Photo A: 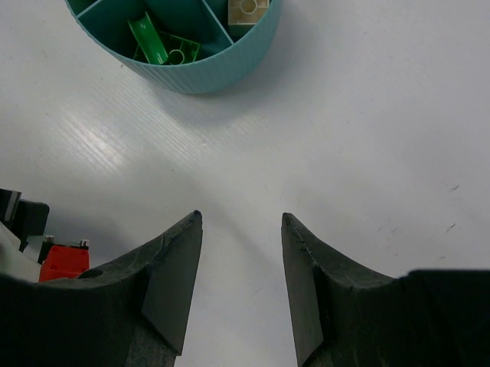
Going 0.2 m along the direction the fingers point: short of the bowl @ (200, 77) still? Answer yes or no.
No
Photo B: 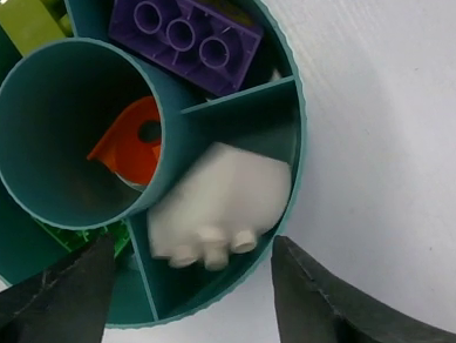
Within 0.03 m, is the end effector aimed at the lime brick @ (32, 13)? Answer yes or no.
No
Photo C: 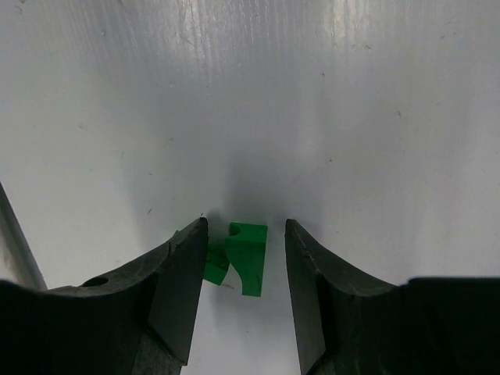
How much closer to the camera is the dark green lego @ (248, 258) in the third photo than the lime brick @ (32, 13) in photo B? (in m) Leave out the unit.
0.04
